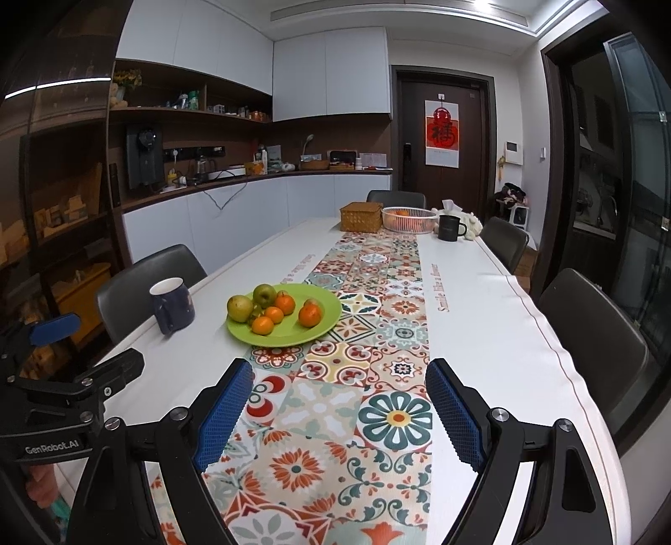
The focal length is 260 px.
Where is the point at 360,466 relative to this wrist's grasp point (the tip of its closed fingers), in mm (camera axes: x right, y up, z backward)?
(21, -153, -99)

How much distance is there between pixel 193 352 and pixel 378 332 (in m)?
0.33

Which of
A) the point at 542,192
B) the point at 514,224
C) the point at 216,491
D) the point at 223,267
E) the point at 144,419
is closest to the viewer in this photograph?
the point at 216,491

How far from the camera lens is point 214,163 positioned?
158.1 cm

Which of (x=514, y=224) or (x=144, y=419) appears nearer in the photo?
(x=144, y=419)

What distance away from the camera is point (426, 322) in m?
0.47

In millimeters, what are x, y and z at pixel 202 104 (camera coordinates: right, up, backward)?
(-902, 1213, -1203)

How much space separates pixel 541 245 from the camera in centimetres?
158.1

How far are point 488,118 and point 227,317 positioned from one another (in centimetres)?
260.8

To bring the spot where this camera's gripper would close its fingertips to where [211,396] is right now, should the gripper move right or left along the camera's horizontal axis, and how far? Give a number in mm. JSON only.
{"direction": "left", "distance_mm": 48}

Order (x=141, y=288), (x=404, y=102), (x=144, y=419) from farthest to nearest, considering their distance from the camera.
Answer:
1. (x=404, y=102)
2. (x=141, y=288)
3. (x=144, y=419)

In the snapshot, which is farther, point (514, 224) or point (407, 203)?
point (514, 224)

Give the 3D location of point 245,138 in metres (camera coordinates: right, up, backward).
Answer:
(-0.886, 1.410, -2.026)

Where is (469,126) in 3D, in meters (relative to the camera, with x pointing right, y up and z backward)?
(1.253, 1.569, -1.907)

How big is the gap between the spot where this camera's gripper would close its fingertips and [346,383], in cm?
23.5

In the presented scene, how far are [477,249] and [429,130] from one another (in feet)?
5.95

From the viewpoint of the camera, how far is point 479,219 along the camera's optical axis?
2249mm

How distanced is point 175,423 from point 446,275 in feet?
2.32

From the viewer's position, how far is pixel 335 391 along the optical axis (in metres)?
0.33

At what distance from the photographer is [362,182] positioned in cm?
200.1

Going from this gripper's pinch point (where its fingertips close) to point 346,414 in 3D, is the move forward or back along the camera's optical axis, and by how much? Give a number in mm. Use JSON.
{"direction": "forward", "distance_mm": 166}

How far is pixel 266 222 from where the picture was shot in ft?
6.15

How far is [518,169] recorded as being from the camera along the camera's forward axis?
1797 millimetres

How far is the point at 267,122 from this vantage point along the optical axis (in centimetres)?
194.6

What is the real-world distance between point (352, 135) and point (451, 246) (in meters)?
1.73

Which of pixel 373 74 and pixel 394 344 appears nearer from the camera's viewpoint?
pixel 394 344

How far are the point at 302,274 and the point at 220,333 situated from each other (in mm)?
294
